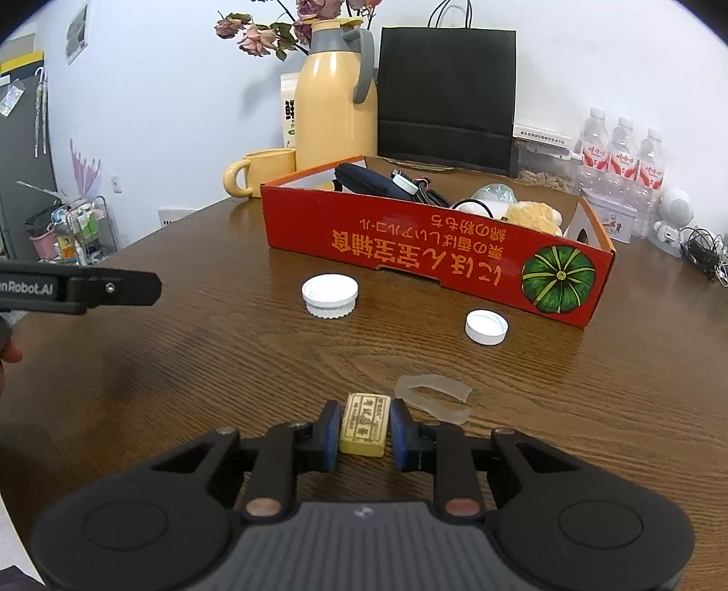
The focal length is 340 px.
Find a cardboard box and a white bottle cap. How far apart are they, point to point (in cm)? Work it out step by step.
Cardboard box: pixel (554, 277), depth: about 22.8 cm
White bottle cap: pixel (330, 296), depth: about 24.1 cm
Offset in the image plane: about 17.1 cm
Depth offset = 24.1 - 22.8 = 1.3 cm
Distance = sqrt(offset in the image plane^2 + depth offset^2) = sqrt(17.1^2 + 1.3^2) = 17.1 cm
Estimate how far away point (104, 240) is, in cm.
143.0
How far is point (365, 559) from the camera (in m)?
0.043
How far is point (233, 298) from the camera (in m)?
0.270
